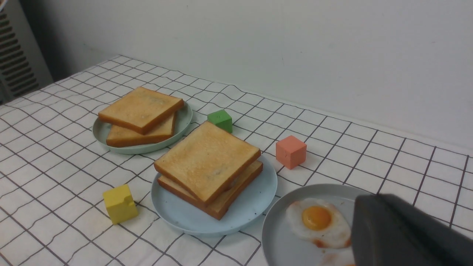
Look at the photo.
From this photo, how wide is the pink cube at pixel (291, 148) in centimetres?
about 5.4 cm
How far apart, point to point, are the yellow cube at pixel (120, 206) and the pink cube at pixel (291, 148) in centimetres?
about 26.6 cm
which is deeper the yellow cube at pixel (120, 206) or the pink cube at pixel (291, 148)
the pink cube
